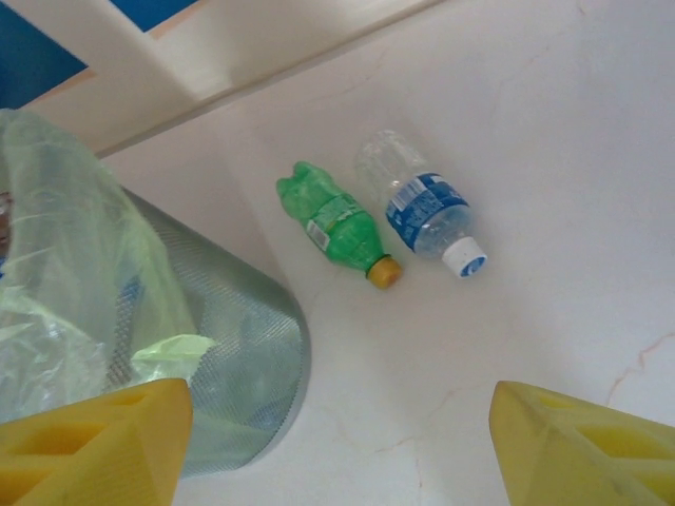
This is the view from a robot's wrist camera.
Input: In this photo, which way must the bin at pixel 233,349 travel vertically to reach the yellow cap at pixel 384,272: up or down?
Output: up
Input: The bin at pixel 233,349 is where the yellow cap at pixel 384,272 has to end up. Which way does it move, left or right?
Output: left
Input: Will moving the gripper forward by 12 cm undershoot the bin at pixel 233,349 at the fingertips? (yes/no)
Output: yes
